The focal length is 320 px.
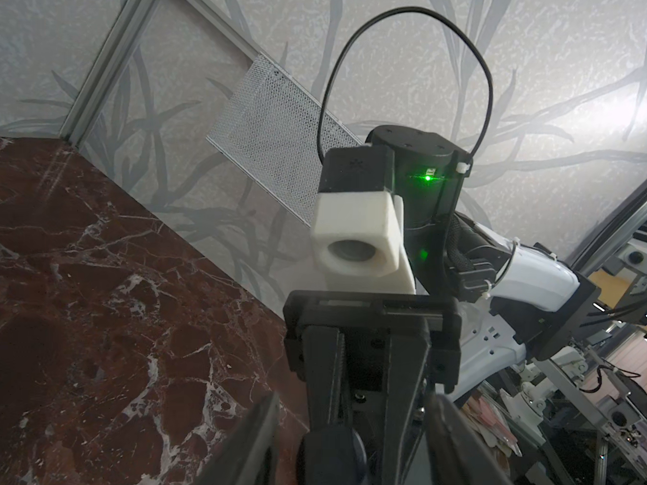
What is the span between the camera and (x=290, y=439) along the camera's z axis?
0.508 metres

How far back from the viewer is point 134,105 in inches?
28.80

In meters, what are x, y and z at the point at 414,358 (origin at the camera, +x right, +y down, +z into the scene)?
(0.044, 0.051, 0.152)

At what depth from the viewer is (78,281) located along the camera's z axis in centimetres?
48.0

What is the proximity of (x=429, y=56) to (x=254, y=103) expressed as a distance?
1.182 feet

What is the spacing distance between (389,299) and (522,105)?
0.646 meters

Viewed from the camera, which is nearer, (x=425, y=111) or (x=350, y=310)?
(x=350, y=310)

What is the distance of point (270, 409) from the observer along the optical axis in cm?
9.1

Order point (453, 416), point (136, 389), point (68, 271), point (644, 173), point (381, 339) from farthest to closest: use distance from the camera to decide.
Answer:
point (644, 173) > point (68, 271) > point (136, 389) > point (381, 339) > point (453, 416)

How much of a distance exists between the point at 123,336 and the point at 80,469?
0.518 ft

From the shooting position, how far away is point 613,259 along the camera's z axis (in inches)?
25.49

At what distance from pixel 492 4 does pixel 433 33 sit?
12.0 centimetres

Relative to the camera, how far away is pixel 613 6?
55.1 cm

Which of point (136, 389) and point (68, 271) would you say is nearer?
point (136, 389)

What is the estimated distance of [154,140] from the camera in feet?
2.448

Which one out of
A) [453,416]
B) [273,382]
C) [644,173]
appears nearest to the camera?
[453,416]

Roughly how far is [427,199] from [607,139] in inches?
26.51

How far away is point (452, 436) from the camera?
0.073 m

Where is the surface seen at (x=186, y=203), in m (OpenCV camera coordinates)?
(-0.312, -0.087, 0.774)

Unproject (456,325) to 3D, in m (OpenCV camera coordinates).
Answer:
(0.074, 0.042, 0.174)

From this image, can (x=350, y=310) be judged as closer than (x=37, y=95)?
Yes

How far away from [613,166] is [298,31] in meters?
0.709

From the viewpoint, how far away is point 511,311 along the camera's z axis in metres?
0.437
